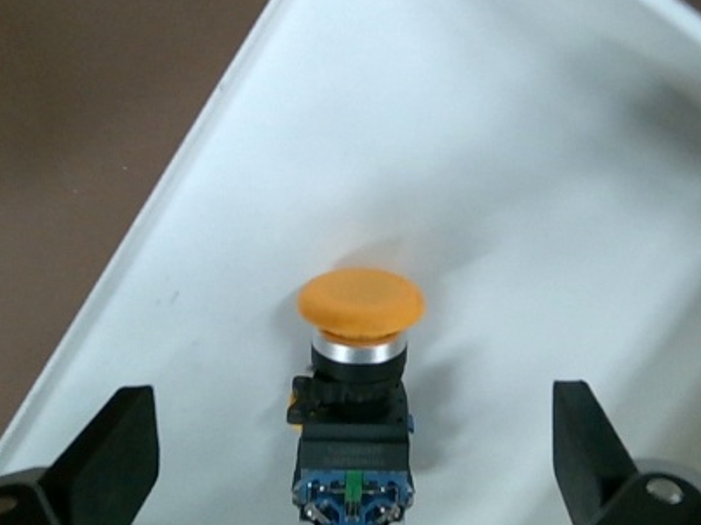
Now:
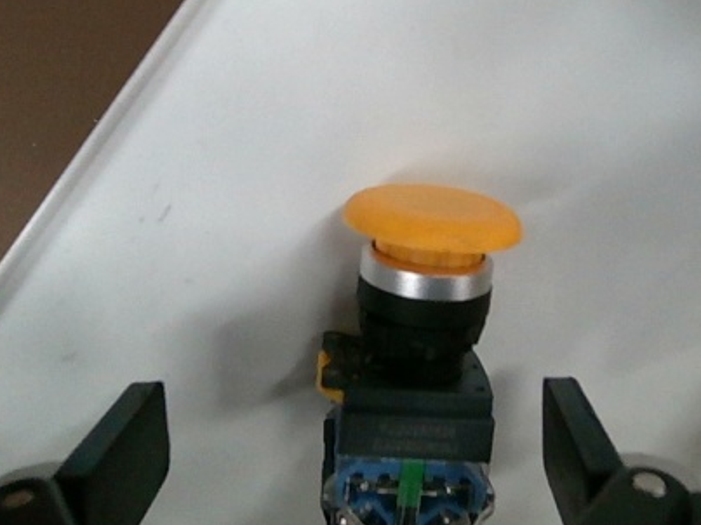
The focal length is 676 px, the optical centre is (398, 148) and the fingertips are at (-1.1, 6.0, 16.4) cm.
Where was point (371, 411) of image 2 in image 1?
[322, 439]
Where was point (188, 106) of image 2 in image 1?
[185, 222]
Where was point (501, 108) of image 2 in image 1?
[417, 208]
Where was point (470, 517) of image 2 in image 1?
[399, 507]
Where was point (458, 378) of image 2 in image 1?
[385, 411]
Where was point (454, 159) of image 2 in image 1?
[385, 245]
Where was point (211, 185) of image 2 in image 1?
[206, 275]
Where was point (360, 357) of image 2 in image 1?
[315, 400]
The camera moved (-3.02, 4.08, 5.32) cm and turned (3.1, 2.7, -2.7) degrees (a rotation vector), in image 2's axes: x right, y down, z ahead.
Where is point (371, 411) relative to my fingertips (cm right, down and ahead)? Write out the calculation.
In image 1: (322, 439)
Lens distortion: small
Without the rotation = (322, 439) rotated by (-3.1, -2.7, 2.7) degrees = (272, 481)
Parallax in x = 272 − 371 = -99 px
Pixels from centre = 272 − 398 = -126 px
Depth = (focal length × move right − pixels from centre × move ahead) ÷ parallax = (676 × (-3.02) − (-126) × 5.32) ÷ (-99) = (-2041.52 − (-670.32)) ÷ (-99) = -1371.2 ÷ (-99) = 13.9 cm
Right of the camera = (x − centre x) × depth ÷ focal length = (371 − 398) × 13.9 ÷ 676 = -0.6 cm
Down from the camera = (y − centre y) × depth ÷ focal length = (411 − 148) × 13.9 ÷ 676 = 5.4 cm
Offset = (right, down, depth) − fingertips = (-0.6, 5.4, 13.9) − (-1.1, 6.0, 16.4) = (0.5, -0.6, -2.5) cm
Between the fingers? yes
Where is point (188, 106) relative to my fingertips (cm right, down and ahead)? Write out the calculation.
In image 1: (185, 222)
Lens distortion: small
Without the rotation = (185, 222) rotated by (-3.1, -2.7, 2.7) degrees = (144, 250)
Parallax in y = 250 − 106 = 144 px
Pixels from centre = 250 − 148 = 102 px
Depth = (focal length × move down − pixels from centre × move ahead) ÷ parallax = (676 × 4.08 − 102 × 5.32) ÷ 144 = (2758.08 − 542.64) ÷ 144 = 2215.44 ÷ 144 = 15.4 cm
Right of the camera = (x − centre x) × depth ÷ focal length = (188 − 398) × 15.4 ÷ 676 = -4.8 cm
Down from the camera = (y − centre y) × depth ÷ focal length = (106 − 148) × 15.4 ÷ 676 = -1.0 cm
Offset = (right, down, depth) − fingertips = (-4.8, -1.0, 15.4) − (-1.1, 6.0, 16.4) = (-3.7, -7.0, -1.0) cm
Between the fingers? no
